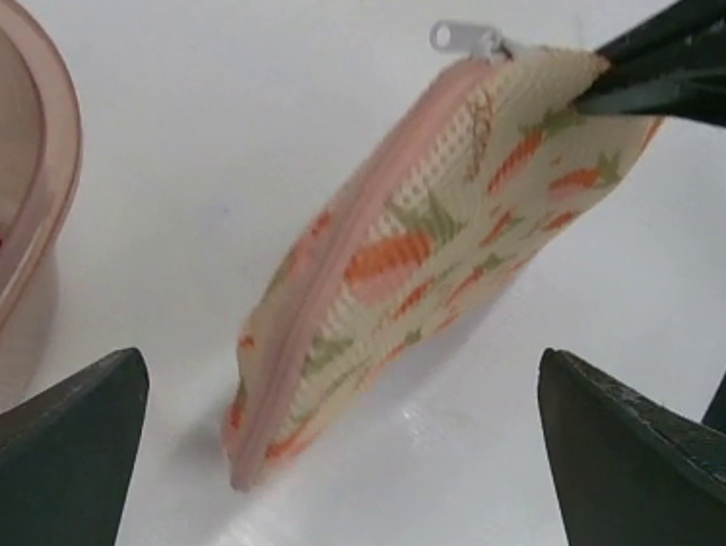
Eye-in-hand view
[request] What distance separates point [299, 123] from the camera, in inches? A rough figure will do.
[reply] 19
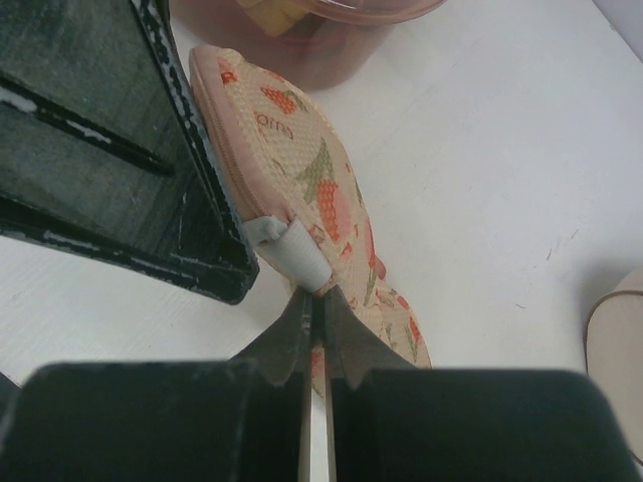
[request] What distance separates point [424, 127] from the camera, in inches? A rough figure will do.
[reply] 16
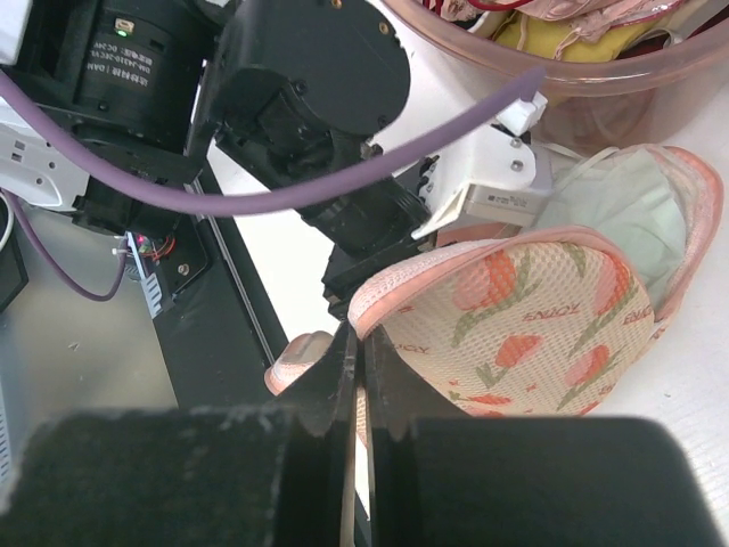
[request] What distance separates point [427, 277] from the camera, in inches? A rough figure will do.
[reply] 5
